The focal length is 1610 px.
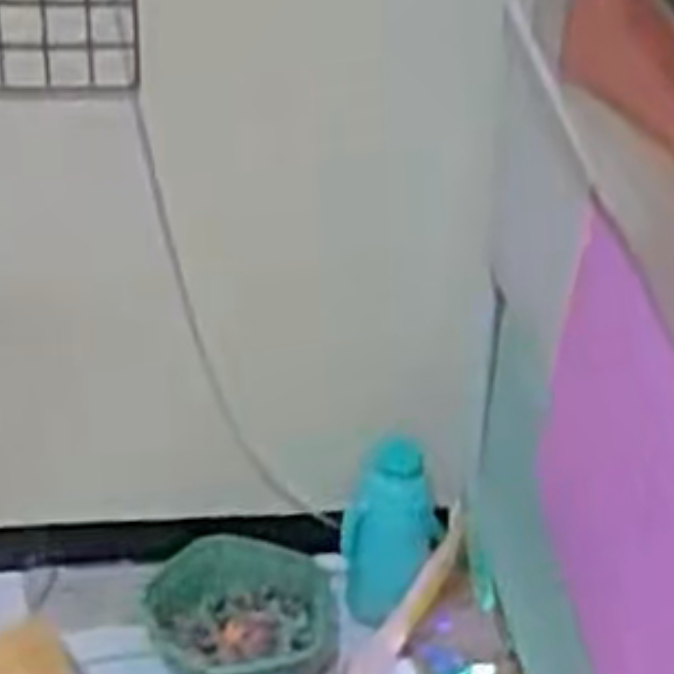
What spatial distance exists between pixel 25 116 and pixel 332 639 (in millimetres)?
666

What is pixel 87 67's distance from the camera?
1523mm

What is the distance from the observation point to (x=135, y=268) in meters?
1.67

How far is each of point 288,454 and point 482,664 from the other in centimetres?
33.2

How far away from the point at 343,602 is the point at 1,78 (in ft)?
2.28

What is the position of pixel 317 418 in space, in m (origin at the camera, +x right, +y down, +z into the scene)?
(-0.023, 0.095, 1.857)

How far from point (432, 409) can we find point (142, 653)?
424 mm

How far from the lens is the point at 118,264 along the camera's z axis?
1663 mm

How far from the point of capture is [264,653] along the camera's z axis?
1.79 meters

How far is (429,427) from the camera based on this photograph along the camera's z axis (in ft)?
6.04

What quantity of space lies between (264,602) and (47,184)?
537 millimetres

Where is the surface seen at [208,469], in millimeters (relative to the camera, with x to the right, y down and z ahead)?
(-146, 152, 1836)

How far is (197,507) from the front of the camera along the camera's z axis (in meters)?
1.86

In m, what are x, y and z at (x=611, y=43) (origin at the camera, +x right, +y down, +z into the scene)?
(0.198, -0.210, 1.187)

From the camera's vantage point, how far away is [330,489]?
1.87 metres

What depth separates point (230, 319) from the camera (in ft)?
5.90

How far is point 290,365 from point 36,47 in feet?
1.60

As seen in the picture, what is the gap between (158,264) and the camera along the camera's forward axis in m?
1.68
